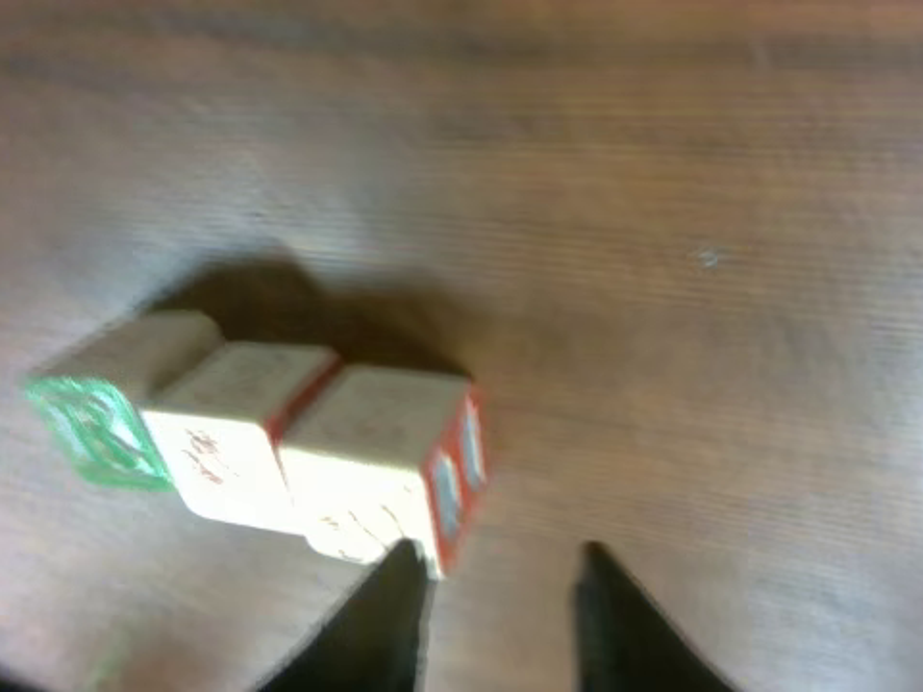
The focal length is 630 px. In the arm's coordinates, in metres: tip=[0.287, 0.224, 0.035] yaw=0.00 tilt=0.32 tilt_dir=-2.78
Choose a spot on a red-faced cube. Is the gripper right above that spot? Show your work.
Red-faced cube: at (379, 450)
Going straight down, the gripper lands at: (557, 408)
Offset right in the picture ≈ -0.028 m
Offset up in the picture ≈ 0.003 m
Picture right, in the arm's axes = (cos(yaw), sin(yaw)) = (cos(0.00), sin(0.00)) = (1.000, 0.000)
Picture up, in the arm's axes = (-sin(yaw), cos(yaw)) = (0.000, 1.000)
Move = offset right × picture right + offset up × picture up = -0.028 × (1.000, 0.000) + 0.003 × (0.000, 1.000) = (-0.028, 0.003) m
Goal = tip + move = (0.287, 0.224) + (-0.028, 0.003) = (0.259, 0.227) m
Distance to move = √((-0.028)² + 0.003²) = 0.028 m
Lined up (within 0.02 m)? 0.028 ≥ 0.02, so no
